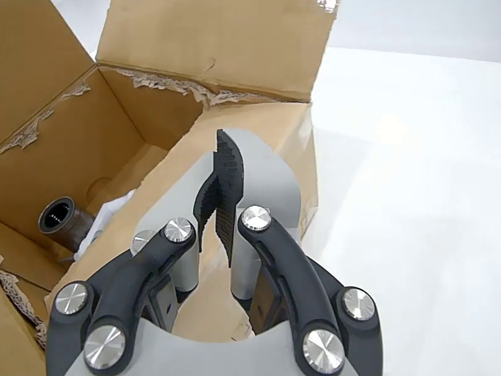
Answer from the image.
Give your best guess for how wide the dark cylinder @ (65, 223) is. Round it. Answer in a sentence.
Side to side, the width of the dark cylinder @ (65, 223) is about 2 in.
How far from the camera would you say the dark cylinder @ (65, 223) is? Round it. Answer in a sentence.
The distance between the lens and the dark cylinder @ (65, 223) is 14 in.
